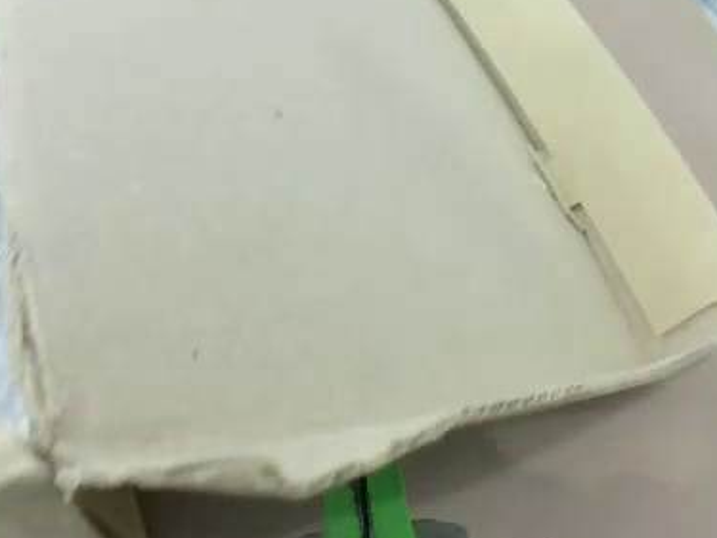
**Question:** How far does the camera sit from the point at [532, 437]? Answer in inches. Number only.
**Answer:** 8.1

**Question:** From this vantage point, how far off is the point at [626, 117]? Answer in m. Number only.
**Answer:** 0.239

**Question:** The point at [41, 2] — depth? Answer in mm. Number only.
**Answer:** 107

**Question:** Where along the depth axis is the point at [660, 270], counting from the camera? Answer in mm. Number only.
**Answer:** 229

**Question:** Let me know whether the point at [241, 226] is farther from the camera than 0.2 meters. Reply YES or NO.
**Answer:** NO.

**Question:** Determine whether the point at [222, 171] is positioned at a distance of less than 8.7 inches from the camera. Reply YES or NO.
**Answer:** YES.

